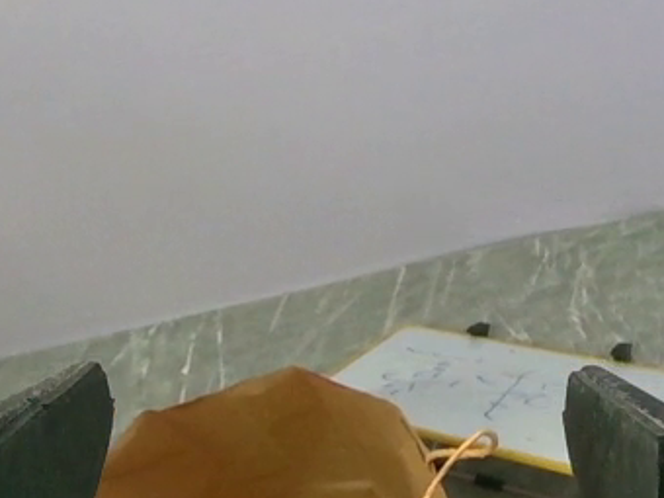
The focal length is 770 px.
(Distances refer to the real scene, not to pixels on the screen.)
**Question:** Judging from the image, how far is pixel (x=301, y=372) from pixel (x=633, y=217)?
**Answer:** 52.6 centimetres

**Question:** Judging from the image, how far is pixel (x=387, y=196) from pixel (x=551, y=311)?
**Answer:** 22.1 centimetres

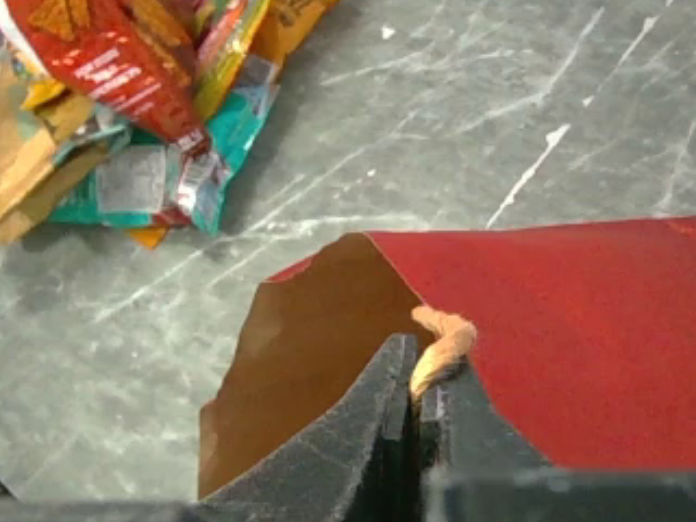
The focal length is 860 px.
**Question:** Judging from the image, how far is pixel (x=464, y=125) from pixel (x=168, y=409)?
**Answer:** 28.7 centimetres

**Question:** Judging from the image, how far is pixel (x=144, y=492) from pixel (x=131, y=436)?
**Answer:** 5.1 centimetres

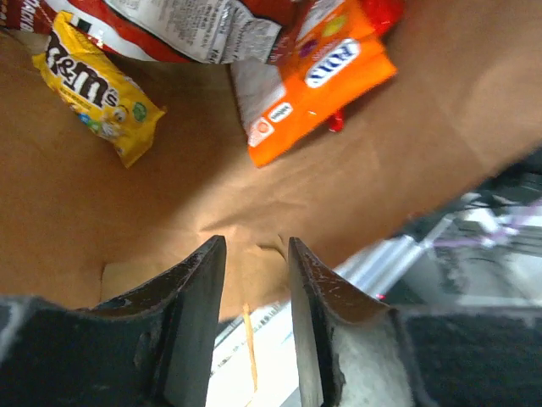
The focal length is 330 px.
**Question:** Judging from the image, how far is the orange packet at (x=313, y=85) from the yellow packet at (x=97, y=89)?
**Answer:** 16.9 centimetres

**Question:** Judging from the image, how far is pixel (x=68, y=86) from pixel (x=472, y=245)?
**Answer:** 44.0 centimetres

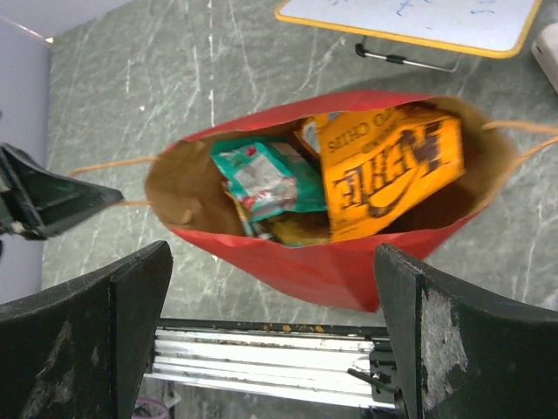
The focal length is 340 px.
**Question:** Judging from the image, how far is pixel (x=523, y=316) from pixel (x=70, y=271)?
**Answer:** 89.7 centimetres

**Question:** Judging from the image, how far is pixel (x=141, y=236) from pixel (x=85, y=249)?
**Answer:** 16.9 centimetres

